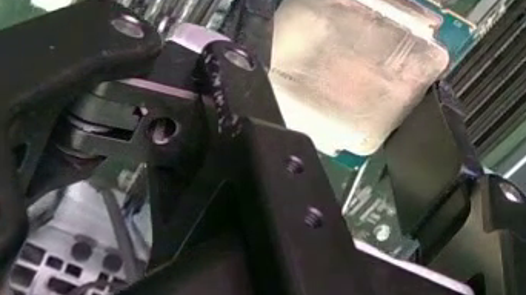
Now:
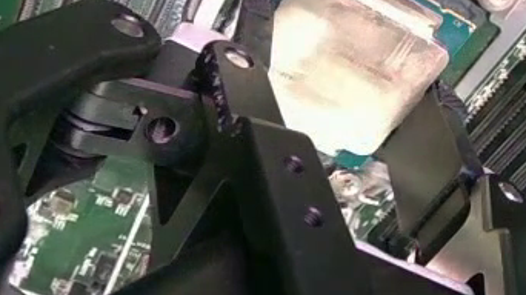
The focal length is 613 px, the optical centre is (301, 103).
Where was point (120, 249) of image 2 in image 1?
hidden
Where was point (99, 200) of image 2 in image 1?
hidden
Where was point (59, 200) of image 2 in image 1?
hidden
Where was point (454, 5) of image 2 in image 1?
out of view
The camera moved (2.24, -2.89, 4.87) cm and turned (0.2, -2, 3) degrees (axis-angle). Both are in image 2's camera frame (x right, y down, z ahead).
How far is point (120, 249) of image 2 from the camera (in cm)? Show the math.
Match in image 1: hidden, so can't triangulate
Depth by eye ≈ 20.8 cm
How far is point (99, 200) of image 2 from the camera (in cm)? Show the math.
Match in image 1: hidden, so can't triangulate
Depth by eye ≈ 19.4 cm
